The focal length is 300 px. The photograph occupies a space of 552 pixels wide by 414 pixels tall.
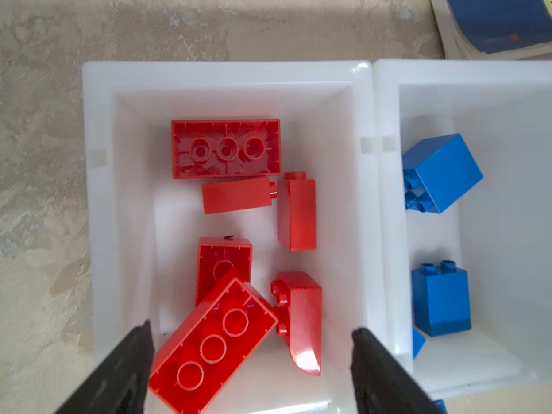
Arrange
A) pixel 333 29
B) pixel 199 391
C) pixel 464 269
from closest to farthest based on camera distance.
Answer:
pixel 199 391 < pixel 333 29 < pixel 464 269

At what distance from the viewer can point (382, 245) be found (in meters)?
0.137

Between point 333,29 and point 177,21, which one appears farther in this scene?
point 333,29

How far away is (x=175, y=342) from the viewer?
150 millimetres

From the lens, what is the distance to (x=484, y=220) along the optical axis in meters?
0.218

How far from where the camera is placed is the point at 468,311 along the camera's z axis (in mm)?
222

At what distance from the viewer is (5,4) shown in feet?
0.529

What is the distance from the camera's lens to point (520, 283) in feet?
0.657

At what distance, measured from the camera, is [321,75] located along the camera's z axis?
126 millimetres

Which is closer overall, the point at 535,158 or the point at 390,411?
the point at 390,411

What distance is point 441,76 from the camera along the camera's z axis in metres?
0.139

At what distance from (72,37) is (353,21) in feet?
0.631

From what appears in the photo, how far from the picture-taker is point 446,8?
0.213 m

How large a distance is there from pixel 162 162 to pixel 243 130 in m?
0.058

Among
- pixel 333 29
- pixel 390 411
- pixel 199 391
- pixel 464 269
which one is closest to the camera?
pixel 390 411

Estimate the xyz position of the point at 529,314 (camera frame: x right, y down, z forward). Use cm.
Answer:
(15.0, 5.8, 19.7)

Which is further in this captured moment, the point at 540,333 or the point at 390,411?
the point at 540,333

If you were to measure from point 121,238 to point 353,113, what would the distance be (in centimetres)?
11.0

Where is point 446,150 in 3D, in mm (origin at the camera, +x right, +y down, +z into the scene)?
(106, -34, 193)

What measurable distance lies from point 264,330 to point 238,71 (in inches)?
4.69

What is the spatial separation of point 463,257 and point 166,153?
225mm

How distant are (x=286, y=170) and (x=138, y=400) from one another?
0.481 ft

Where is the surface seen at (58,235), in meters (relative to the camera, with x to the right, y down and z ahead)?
(-0.135, 0.016, 0.177)
